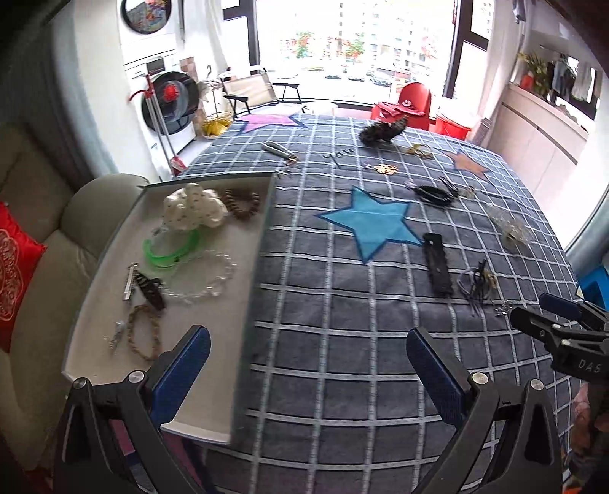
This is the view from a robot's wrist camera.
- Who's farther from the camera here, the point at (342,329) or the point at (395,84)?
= point at (395,84)
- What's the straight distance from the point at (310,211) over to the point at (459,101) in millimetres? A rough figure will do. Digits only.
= 2225
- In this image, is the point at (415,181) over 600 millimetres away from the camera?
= No.
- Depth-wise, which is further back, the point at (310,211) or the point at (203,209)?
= point at (310,211)
